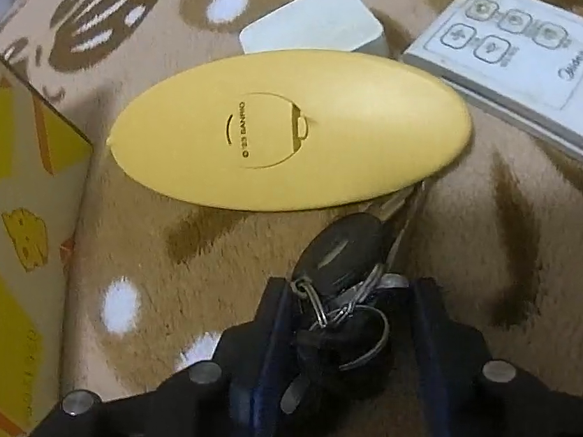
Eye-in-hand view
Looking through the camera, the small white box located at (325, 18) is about 158 mm away.
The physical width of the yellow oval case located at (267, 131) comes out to 53 mm.
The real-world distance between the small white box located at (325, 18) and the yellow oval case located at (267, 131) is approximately 52 mm.
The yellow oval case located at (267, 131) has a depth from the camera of 142 mm.
